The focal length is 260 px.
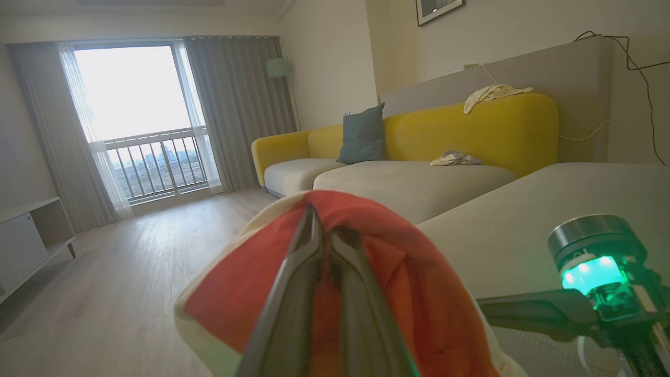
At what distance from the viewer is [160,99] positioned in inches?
124.90

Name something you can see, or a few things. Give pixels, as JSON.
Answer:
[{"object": "red fabric", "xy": [235, 298]}]

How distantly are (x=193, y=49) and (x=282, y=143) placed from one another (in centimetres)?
172.6

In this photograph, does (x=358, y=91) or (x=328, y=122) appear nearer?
(x=358, y=91)

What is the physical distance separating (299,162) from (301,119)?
1.53 metres

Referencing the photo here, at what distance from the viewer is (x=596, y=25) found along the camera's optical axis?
126.0cm

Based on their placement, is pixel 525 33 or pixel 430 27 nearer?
pixel 525 33

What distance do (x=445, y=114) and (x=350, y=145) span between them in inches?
30.21

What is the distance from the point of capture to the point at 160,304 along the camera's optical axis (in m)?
1.17

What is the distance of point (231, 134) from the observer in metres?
3.57

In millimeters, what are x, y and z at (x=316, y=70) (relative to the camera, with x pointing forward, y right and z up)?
(3190, -197, 1380)

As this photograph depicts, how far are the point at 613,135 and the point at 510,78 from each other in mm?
543

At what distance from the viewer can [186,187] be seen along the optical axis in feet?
11.09

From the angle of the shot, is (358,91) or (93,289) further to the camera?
(358,91)

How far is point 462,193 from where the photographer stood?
1002mm

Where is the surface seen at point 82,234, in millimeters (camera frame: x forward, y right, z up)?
(2585, -2598, -550)

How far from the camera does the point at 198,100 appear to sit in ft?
10.96

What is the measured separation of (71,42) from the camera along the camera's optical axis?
8.369ft
